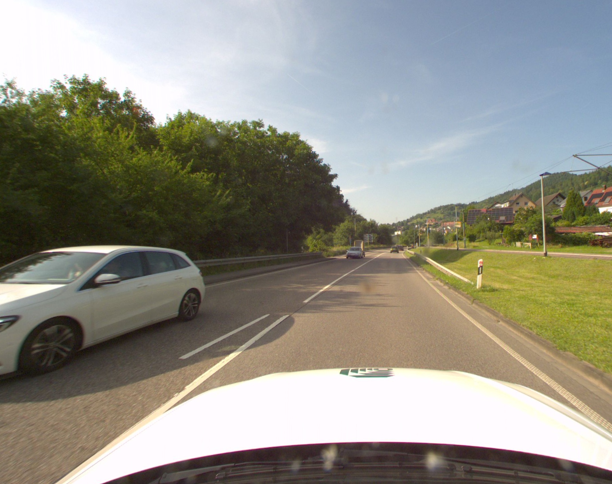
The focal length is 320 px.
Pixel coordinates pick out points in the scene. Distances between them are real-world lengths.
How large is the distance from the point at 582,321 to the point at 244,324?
622 centimetres

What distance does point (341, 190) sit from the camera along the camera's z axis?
3560cm

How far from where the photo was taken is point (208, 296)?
7954 mm

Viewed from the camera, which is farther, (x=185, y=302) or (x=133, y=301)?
(x=185, y=302)

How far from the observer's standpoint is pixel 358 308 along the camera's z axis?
8.06m

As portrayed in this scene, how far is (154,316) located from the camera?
6.27 meters

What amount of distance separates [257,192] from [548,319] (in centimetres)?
2346

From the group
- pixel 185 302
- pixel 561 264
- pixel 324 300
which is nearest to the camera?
pixel 185 302

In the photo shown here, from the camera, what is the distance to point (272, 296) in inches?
407

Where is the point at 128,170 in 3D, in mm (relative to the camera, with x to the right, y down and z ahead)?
(-7243, -2954, 15215)

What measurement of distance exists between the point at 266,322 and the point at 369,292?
16.5 ft

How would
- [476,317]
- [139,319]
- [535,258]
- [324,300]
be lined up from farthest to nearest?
[535,258], [324,300], [476,317], [139,319]

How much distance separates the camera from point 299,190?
30150 millimetres

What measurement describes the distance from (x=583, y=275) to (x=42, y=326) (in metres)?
15.9

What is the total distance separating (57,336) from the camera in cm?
483

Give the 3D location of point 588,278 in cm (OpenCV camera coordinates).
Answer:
(1093, 139, 1086)

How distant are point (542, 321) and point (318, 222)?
32937 mm

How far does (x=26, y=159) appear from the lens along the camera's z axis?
1096cm

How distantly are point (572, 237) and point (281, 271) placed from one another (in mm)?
43276

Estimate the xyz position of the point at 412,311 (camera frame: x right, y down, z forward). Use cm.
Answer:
(255, 163, 734)

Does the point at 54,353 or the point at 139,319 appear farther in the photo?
the point at 139,319

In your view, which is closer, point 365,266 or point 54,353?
point 54,353

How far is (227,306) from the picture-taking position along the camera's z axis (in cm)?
879
